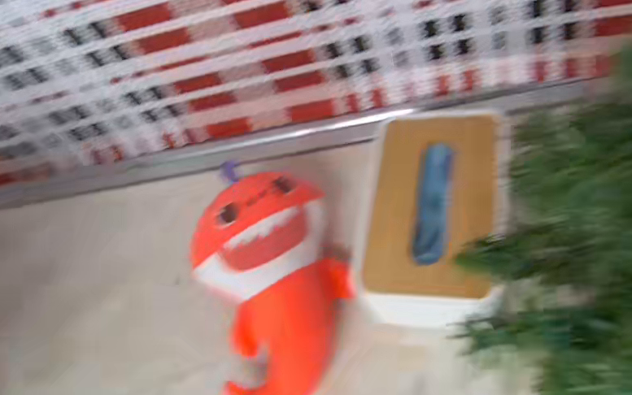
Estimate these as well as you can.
### Is pixel (302, 227) nearer the camera than pixel (276, 118) is?
Yep.

### Which is closest to the camera between pixel (317, 393) and pixel (23, 69)? Tell me briefly.
I'd say pixel (317, 393).

### Which would the camera see as farther away: pixel (121, 136) or pixel (81, 69)? Tell me briefly.
Pixel (121, 136), it's more distant.

### How far away from the viewer does pixel (4, 283) sit? Tell me briefly.
Around 70.6 centimeters.

### Distance, pixel (121, 136) to pixel (317, 393)? Tell me briefly.
The distance is about 43.5 centimeters.

